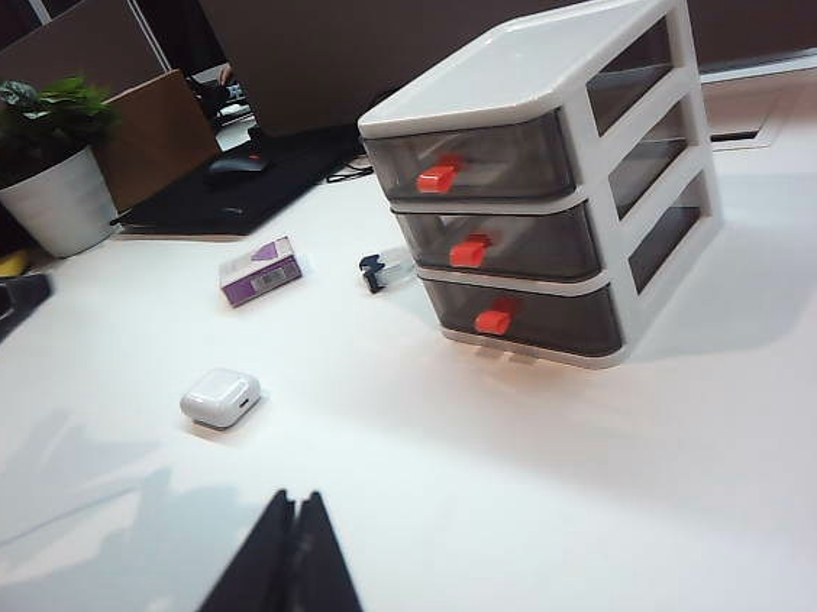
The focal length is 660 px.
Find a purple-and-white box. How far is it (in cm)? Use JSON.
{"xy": [261, 271], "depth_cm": 62.4}
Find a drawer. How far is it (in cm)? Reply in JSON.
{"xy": [535, 246], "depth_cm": 35.2}
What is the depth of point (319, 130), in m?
1.041
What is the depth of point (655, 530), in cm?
27.6
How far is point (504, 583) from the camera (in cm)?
28.2
